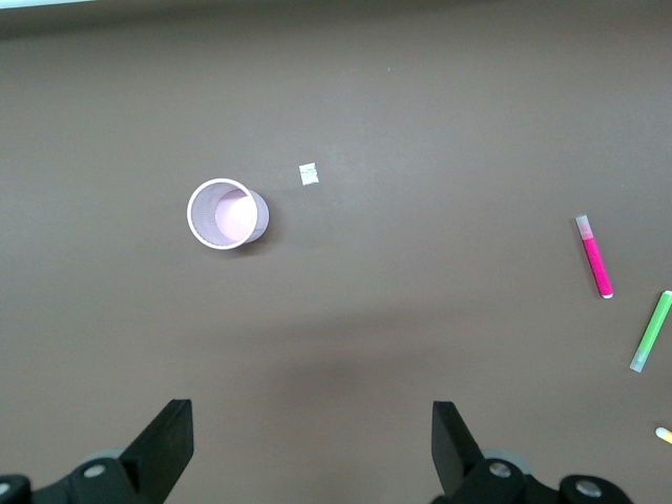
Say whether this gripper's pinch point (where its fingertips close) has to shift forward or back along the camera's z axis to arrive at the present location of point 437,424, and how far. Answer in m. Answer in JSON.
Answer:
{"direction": "back", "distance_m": 0.024}

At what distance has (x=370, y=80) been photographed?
23.51 inches

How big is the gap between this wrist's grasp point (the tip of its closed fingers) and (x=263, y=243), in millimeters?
473

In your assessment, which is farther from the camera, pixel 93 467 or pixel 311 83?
pixel 311 83

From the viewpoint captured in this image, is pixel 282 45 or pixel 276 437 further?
pixel 276 437

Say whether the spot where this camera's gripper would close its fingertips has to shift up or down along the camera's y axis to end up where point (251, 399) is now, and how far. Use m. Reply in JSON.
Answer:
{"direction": "down", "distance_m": 0.162}

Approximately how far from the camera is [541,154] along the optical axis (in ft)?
1.973

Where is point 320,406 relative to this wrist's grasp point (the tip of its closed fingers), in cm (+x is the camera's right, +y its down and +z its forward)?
(-1.9, 17.3, 47.1)

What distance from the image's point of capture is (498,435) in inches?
25.01

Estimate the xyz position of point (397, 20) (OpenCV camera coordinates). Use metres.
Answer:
(0.085, -0.345, 0.590)

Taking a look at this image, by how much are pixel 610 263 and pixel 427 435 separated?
38.5 centimetres

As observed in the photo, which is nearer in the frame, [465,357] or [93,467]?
[93,467]

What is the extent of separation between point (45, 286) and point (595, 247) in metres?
0.843

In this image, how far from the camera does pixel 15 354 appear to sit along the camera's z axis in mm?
636

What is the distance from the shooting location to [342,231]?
0.615 metres

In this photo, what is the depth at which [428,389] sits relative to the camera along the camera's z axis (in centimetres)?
63.1

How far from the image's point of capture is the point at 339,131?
60.4 cm

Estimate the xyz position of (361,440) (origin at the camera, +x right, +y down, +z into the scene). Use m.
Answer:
(0.035, 0.290, 0.639)

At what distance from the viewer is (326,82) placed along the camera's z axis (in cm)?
59.8

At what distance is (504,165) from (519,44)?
0.175m

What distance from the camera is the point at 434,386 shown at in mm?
631

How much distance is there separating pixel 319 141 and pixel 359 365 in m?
0.347

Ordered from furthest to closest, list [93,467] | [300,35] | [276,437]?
[276,437]
[300,35]
[93,467]

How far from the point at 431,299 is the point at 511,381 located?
0.182m

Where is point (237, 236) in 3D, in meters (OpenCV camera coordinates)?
(-0.152, -0.030, 0.612)

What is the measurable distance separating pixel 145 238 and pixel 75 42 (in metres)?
0.307

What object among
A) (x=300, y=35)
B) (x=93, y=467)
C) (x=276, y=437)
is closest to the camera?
(x=93, y=467)
